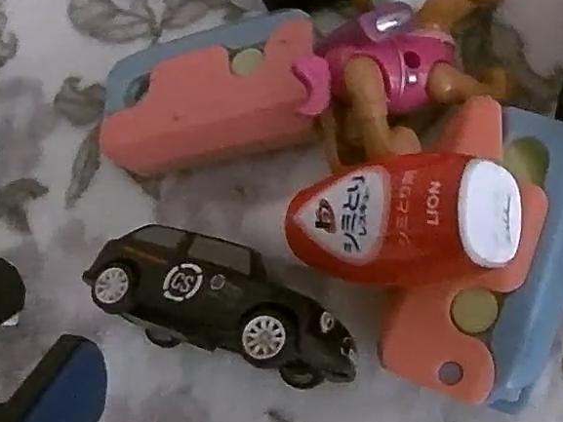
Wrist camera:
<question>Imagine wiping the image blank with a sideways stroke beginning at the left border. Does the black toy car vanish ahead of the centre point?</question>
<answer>yes</answer>
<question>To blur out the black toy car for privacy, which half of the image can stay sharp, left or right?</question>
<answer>right</answer>
